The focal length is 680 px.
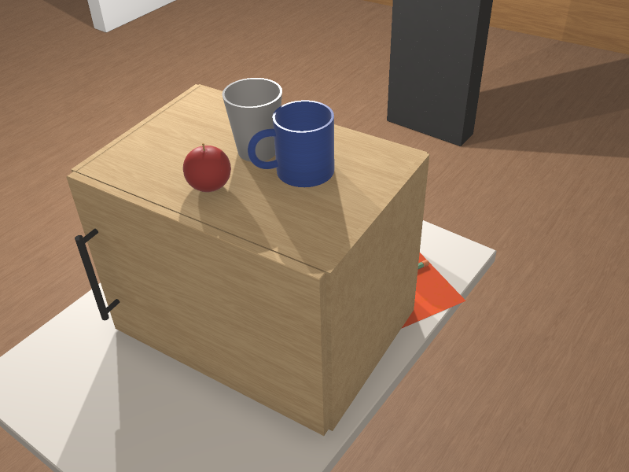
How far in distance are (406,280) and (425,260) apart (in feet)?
0.586

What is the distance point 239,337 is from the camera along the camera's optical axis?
92.2 centimetres

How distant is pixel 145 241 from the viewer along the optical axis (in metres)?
0.905

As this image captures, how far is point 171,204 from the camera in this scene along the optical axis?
0.864 metres

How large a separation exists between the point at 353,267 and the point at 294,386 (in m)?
0.207

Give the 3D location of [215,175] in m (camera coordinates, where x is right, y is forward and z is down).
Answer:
(-0.122, 0.849, -0.075)

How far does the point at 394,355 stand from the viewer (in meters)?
1.065

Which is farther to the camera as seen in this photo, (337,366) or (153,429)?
(153,429)

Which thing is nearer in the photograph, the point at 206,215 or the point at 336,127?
the point at 206,215

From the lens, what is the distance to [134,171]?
920 millimetres

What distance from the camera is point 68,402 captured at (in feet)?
3.329

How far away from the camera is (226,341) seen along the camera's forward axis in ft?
3.107

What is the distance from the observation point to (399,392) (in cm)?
185.8

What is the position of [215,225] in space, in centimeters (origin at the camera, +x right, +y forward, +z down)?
(-12.1, 83.1, -1.3)

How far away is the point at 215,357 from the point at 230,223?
0.251m

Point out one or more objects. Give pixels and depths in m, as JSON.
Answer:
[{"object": "cup", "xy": [252, 116], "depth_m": 0.871}, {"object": "mug", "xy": [299, 149], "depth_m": 0.846}]

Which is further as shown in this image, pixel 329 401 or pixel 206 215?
pixel 329 401

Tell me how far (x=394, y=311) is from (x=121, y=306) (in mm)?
419
